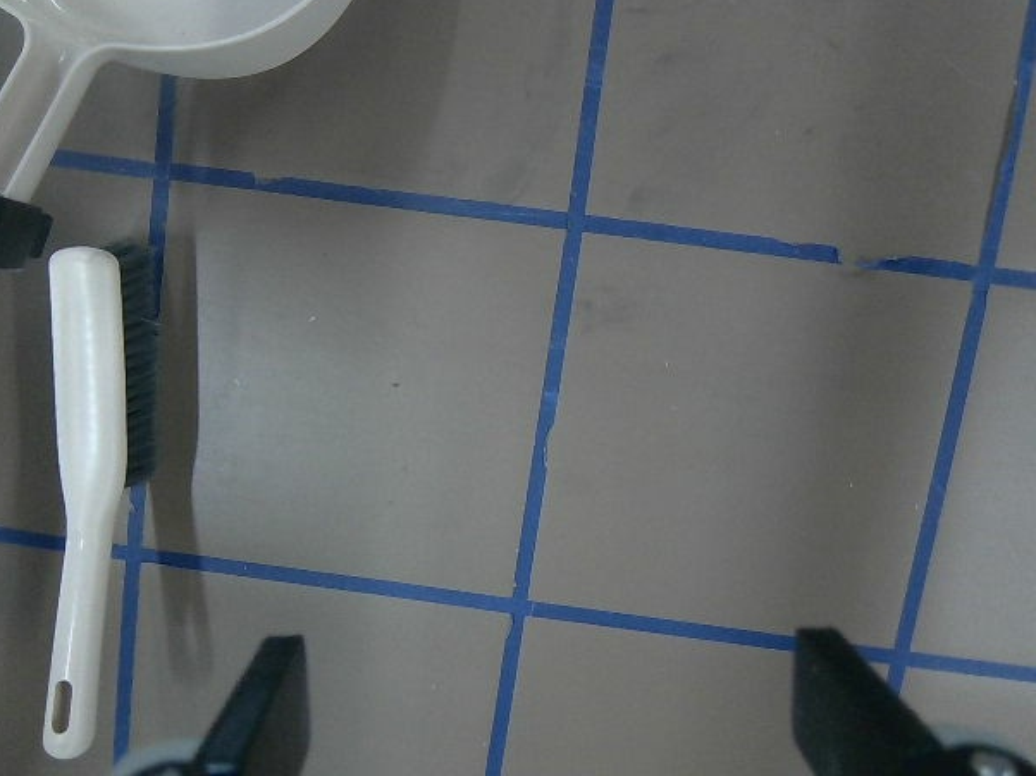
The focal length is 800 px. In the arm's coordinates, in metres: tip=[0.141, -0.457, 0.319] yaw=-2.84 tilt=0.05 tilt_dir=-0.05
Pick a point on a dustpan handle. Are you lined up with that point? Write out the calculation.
Dustpan handle: at (12, 148)
Where the gripper would land: (535, 418)
Offset right in the picture ≈ -0.232 m
Offset up in the picture ≈ 0.143 m
Picture right, in the arm's axes = (cos(yaw), sin(yaw)) = (cos(-2.84), sin(-2.84)) = (-0.955, -0.297)
Picture up, in the arm's axes = (-sin(yaw), cos(yaw)) = (0.297, -0.955)
Move = offset right × picture right + offset up × picture up = -0.232 × (-0.955, -0.297) + 0.143 × (0.297, -0.955) = (0.264, -0.068) m
New position = tip + move = (0.141, -0.457) + (0.264, -0.068) = (0.405, -0.525) m
Length of the move = √(0.264² + (-0.068)²) = 0.273 m
Lined up (within 0.02 m)? 0.273 ≥ 0.02, so no
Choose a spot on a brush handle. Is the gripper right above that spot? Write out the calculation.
Brush handle: at (85, 281)
Where the gripper would land: (535, 418)
Offset right in the picture ≈ -0.237 m
Offset up in the picture ≈ 0.085 m
Picture right, in the arm's axes = (cos(yaw), sin(yaw)) = (cos(-2.84), sin(-2.84)) = (-0.955, -0.297)
Picture up, in the arm's axes = (-sin(yaw), cos(yaw)) = (0.297, -0.955)
Move = offset right × picture right + offset up × picture up = -0.237 × (-0.955, -0.297) + 0.085 × (0.297, -0.955) = (0.252, -0.011) m
New position = tip + move = (0.141, -0.457) + (0.252, -0.011) = (0.393, -0.468) m
Length of the move = √(0.252² + (-0.011)²) = 0.252 m
Lined up (within 0.02 m)? 0.252 ≥ 0.02, so no
